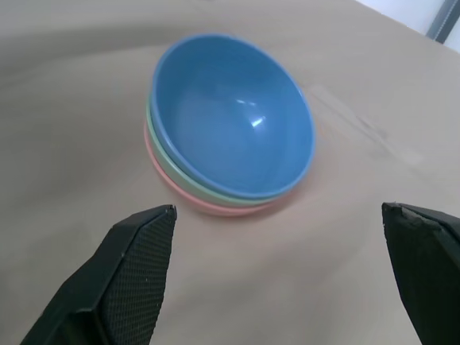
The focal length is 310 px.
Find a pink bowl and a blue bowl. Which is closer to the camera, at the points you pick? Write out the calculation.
Pink bowl: at (207, 207), depth ≈ 24.6 cm
Blue bowl: at (232, 119), depth ≈ 30.6 cm
Compare the depths: 24.6 < 30.6
Answer: pink bowl
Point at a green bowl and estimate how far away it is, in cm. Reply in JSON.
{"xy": [175, 173], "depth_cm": 22.1}
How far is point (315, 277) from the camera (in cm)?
24.5
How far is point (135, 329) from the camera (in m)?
0.069
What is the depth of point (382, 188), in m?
0.329
